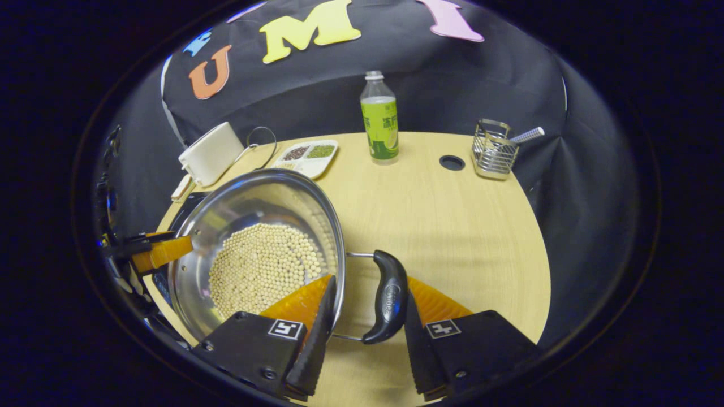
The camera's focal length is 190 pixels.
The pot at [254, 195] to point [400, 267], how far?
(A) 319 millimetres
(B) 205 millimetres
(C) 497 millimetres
B
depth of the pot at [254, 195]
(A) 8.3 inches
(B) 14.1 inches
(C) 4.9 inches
A
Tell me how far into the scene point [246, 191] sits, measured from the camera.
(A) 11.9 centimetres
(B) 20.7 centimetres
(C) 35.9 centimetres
B
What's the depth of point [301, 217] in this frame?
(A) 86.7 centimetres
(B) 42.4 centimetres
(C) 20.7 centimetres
C
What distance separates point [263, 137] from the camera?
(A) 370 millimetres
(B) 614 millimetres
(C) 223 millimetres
B
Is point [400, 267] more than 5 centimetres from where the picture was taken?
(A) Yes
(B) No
A
